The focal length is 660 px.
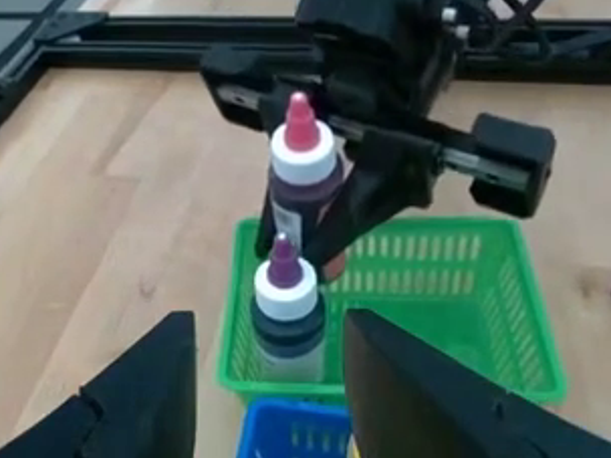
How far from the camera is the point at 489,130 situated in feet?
0.963

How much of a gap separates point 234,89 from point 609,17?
0.417 meters

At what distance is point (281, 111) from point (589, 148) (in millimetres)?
275

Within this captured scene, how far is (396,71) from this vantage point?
303 millimetres

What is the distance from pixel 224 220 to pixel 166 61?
0.713 ft

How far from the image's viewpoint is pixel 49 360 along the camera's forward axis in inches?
14.68

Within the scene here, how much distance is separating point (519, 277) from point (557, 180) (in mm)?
157

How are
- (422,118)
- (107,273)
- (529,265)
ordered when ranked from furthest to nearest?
(107,273) → (529,265) → (422,118)

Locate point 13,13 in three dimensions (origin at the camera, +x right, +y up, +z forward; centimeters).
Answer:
(-122.9, 90.9, 257.4)

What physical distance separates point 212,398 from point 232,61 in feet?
0.597

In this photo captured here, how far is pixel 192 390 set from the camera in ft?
0.293

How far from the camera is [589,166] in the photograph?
485mm

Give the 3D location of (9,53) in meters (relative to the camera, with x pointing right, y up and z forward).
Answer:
(-1.128, 0.669, 2.333)

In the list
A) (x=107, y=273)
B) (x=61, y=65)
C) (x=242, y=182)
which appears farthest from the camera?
(x=61, y=65)

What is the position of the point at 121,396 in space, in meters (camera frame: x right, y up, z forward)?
(-0.021, -0.019, 0.072)

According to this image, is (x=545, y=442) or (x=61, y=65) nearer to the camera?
(x=545, y=442)

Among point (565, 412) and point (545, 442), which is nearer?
point (545, 442)

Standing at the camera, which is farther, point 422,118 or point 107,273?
point 107,273

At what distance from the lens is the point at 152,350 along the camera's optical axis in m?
0.086

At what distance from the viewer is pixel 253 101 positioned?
358mm

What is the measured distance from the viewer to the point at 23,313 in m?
0.398

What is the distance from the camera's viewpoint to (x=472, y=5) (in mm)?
310

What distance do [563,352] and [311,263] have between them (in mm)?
161
